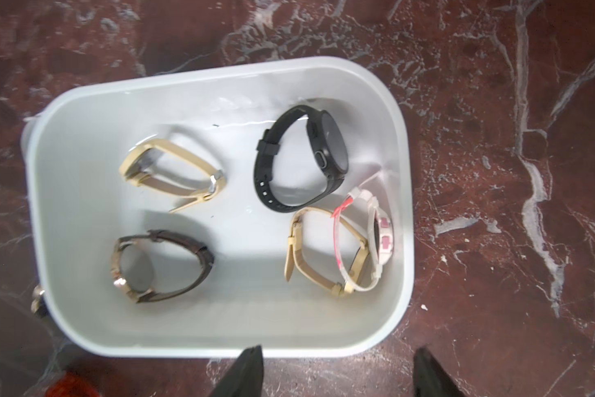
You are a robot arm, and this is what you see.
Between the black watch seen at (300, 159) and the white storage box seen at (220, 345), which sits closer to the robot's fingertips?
the white storage box
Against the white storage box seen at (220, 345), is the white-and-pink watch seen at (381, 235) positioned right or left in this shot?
right
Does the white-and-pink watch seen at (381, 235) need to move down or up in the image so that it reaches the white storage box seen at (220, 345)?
down
